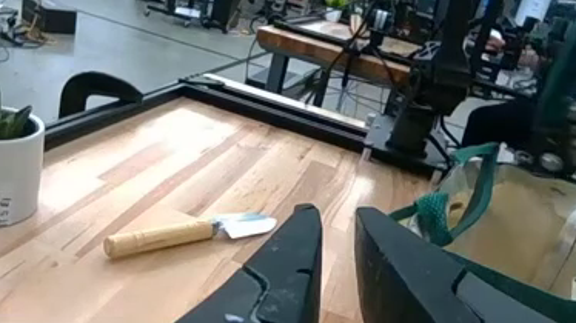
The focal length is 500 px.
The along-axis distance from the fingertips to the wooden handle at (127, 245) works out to 24.6 cm.
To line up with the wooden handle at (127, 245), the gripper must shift left.
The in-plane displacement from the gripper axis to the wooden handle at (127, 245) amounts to 14.7 cm to the left and 14.7 cm down.
